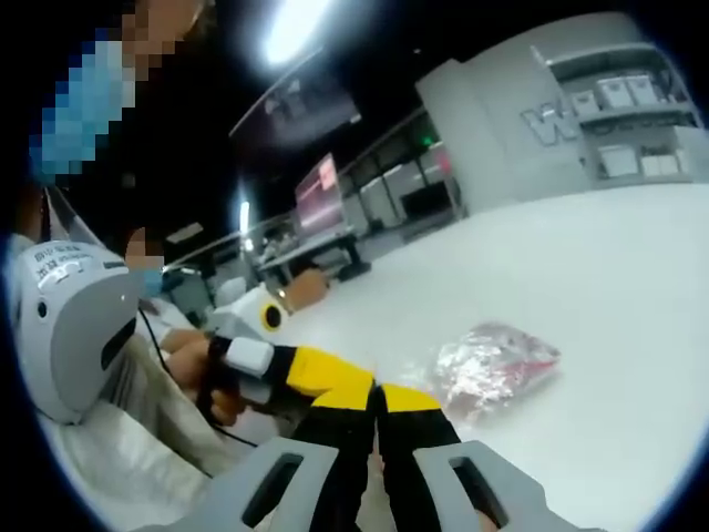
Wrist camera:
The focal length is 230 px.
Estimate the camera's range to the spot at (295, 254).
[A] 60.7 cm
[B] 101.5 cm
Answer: [A] 60.7 cm
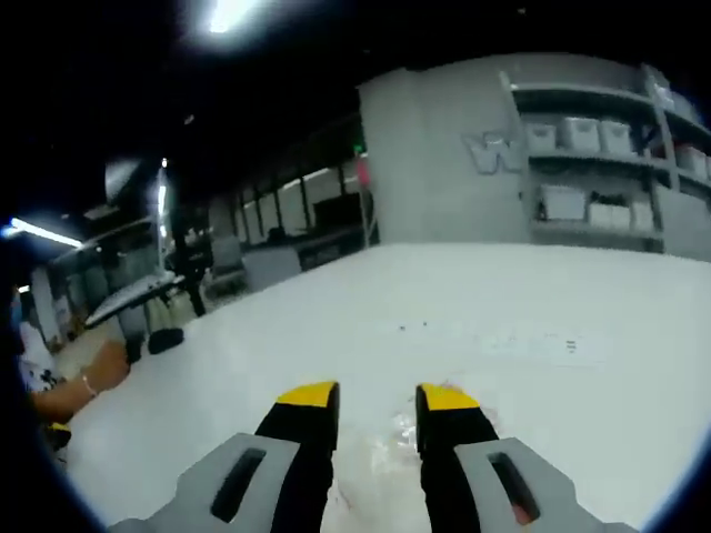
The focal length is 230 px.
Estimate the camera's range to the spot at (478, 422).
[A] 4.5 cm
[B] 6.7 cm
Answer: [B] 6.7 cm
